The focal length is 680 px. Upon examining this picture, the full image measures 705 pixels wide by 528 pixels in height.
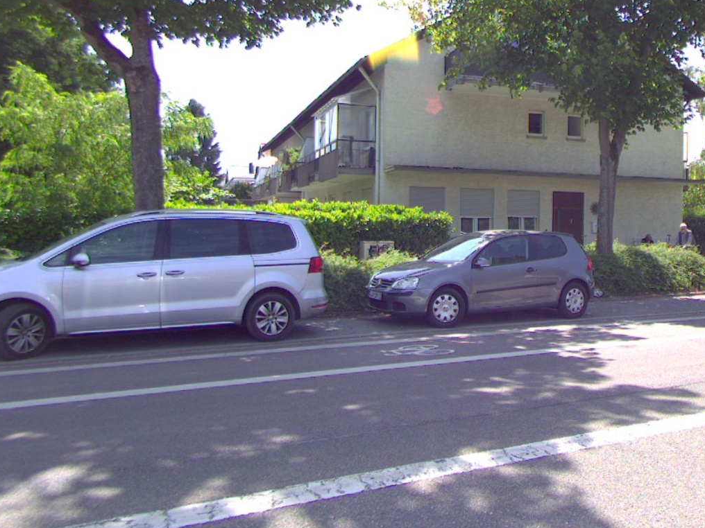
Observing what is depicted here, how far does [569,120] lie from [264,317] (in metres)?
18.6

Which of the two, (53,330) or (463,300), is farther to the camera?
(463,300)

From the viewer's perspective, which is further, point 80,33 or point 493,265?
point 80,33

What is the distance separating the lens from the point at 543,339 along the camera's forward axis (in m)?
8.87

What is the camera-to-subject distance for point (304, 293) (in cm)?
971

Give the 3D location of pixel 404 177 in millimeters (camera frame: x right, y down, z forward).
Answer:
(1754, -2726, 22293)

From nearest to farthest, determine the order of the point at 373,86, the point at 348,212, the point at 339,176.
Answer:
the point at 348,212 → the point at 373,86 → the point at 339,176

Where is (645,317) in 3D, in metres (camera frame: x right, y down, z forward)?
(4.84, 0.88, 10.82)

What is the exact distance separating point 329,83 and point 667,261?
1490 centimetres

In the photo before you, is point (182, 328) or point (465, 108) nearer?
point (182, 328)

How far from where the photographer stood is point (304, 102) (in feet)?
101

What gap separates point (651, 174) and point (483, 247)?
13989mm

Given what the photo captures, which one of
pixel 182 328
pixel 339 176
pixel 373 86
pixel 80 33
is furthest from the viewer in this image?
pixel 339 176

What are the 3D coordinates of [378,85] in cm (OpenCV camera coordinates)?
(88, -562, 2214)

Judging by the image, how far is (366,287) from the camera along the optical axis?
1118 centimetres

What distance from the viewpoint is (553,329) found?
9727mm

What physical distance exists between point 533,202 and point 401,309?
14419 millimetres

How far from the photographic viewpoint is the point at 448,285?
10.6 m

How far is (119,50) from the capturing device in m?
11.9

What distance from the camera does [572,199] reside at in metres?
23.8

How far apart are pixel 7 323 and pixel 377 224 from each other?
9.99 meters

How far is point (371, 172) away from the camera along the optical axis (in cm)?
2299

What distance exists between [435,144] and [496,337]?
1420cm
